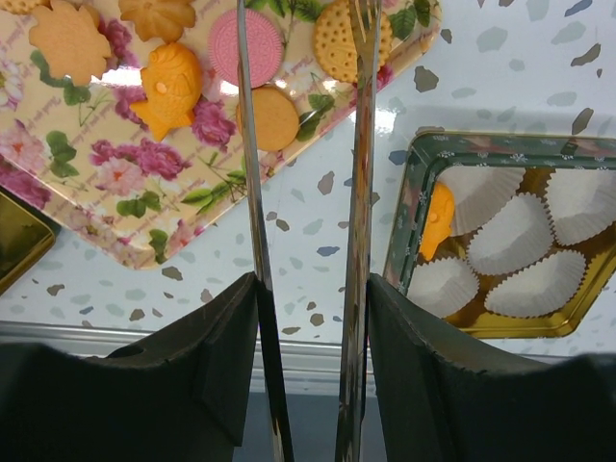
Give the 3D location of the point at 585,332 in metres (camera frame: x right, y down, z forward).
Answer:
(0.308, 0.109, 0.426)

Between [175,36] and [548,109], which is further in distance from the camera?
[548,109]

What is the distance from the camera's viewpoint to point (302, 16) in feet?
0.735

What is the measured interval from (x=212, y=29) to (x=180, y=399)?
221 mm

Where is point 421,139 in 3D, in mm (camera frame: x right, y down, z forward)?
(75, -70, 270)

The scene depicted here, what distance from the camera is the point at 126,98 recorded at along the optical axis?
243 mm

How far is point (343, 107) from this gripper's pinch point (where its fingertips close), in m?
0.145

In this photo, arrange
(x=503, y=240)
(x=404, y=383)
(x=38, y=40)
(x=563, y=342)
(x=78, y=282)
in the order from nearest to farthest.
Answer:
(x=404, y=383) → (x=38, y=40) → (x=503, y=240) → (x=78, y=282) → (x=563, y=342)

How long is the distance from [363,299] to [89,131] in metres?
0.228

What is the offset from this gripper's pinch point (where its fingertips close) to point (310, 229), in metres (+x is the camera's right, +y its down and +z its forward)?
(-0.003, -0.024, 0.171)

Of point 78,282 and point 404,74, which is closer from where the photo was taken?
point 404,74

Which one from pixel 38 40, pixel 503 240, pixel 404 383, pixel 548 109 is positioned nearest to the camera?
pixel 404 383

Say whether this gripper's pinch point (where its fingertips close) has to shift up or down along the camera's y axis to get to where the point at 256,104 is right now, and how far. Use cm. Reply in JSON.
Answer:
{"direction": "up", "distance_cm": 10.4}

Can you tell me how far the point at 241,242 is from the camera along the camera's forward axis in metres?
0.323

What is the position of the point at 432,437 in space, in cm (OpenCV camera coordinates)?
(2.2, 3.7, 6.9)

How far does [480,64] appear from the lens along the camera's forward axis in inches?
9.85

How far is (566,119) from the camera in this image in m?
0.277

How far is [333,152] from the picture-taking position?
281 millimetres

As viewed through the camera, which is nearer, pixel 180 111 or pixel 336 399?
pixel 180 111

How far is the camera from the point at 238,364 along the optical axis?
0.354ft

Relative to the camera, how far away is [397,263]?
1.016 ft

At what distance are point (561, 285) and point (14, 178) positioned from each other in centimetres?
45.7

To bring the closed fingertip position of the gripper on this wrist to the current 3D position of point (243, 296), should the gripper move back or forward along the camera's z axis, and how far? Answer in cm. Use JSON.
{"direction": "back", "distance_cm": 3.3}

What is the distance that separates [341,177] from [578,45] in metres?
0.180

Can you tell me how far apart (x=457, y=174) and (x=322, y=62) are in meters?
0.132

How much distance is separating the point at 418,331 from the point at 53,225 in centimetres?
31.5

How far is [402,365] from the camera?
0.089 meters
